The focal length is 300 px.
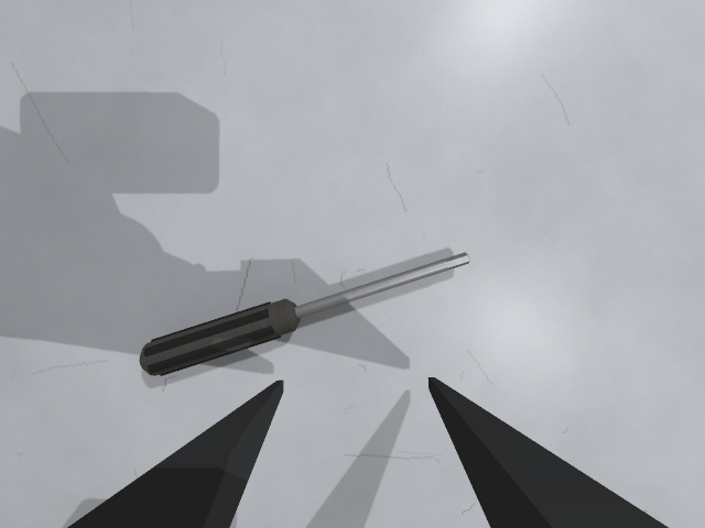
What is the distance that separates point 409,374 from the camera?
142mm

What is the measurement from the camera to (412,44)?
0.135 metres

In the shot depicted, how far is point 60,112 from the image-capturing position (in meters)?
0.133

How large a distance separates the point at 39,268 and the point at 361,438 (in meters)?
0.167

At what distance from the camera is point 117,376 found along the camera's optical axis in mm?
139

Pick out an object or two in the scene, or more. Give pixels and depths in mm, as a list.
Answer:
- screwdriver (263, 323): 124 mm

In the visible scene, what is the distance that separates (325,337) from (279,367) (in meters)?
0.026

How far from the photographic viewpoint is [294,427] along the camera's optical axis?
142 mm

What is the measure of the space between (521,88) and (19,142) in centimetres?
22.6

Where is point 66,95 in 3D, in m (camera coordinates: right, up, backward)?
(-0.126, 0.074, -0.133)

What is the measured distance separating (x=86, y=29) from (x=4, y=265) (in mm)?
111

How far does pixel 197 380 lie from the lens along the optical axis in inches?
5.52

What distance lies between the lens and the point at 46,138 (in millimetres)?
133

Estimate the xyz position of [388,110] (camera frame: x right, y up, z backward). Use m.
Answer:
(0.016, 0.069, -0.136)

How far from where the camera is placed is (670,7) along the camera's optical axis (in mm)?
136
